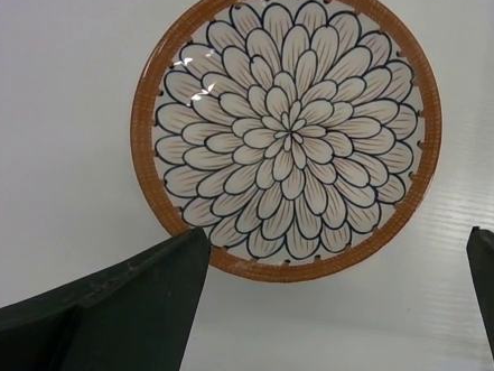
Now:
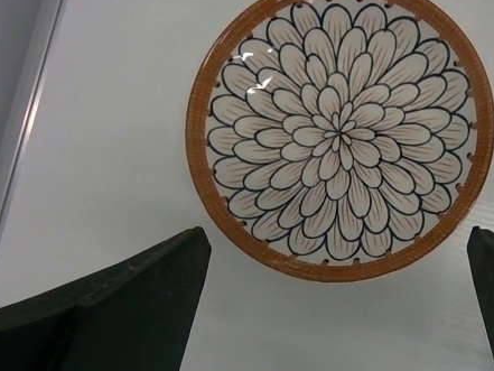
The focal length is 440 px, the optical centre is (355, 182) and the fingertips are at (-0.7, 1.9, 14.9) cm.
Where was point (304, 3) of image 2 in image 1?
[242, 5]
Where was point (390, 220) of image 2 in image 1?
[348, 214]
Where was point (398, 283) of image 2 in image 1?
[360, 276]
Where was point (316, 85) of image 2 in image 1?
[262, 86]
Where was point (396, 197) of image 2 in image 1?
[352, 190]
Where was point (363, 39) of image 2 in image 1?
[306, 37]
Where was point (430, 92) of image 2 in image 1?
[376, 84]
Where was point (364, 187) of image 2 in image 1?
[319, 184]
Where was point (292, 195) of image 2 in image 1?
[248, 199]
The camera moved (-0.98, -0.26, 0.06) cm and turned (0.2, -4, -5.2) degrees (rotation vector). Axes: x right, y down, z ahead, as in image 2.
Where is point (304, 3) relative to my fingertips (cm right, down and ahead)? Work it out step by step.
In image 1: (242, 5)
Lens distortion: small
Without the rotation = (242, 5) rotated by (-0.2, 4, 5.2) degrees = (290, 1)
Disparity in x = 290 - 304 = -14 px
Pixels from centre = 290 - 355 = -65 px
Depth = (focal length * move right - pixels from centre * move ahead) / disparity = (440 * (-0.98) - (-65) * 0.06) / (-14) = (-431.2 - (-3.9)) / (-14) = -427.3 / (-14) = 30.5 cm
Right of the camera = (x - centre x) * depth / focal length = (304 - 355) * 30.5 / 440 = -3.5 cm
Down from the camera = (y - centre y) * depth / focal length = (3 - 182) * 30.5 / 440 = -12.4 cm
Offset = (right, down, depth) - fingertips = (-3.5, -12.4, 30.5) - (-0.7, 1.9, 14.9) = (-2.8, -14.3, 15.6) cm
Would the fingertips close on that exact spot? no
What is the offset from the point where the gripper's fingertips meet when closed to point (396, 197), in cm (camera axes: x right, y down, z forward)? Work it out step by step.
In image 1: (352, 190)
Lens distortion: small
Without the rotation = (352, 190) rotated by (-0.2, 4, 5.2) degrees = (382, 193)
Disparity in x = 382 - 396 = -14 px
Pixels from centre = 382 - 355 = 27 px
Depth = (focal length * move right - pixels from centre * move ahead) / disparity = (440 * (-0.98) - 27 * 0.06) / (-14) = (-431.2 - 1.62) / (-14) = -432.82 / (-14) = 30.9 cm
Right of the camera = (x - centre x) * depth / focal length = (396 - 355) * 30.9 / 440 = 2.9 cm
Down from the camera = (y - centre y) * depth / focal length = (197 - 182) * 30.9 / 440 = 1.1 cm
Offset = (right, down, depth) - fingertips = (2.9, 1.1, 30.9) - (-0.7, 1.9, 14.9) = (3.6, -0.8, 16.0) cm
Would the fingertips close on that exact spot? no
